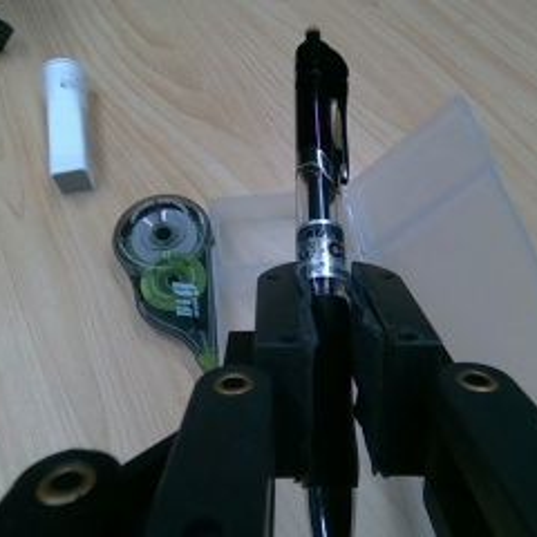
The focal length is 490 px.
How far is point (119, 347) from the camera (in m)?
0.23
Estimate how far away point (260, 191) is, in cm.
27.7
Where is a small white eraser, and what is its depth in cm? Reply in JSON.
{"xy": [70, 124], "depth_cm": 27.2}
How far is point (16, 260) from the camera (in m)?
0.25
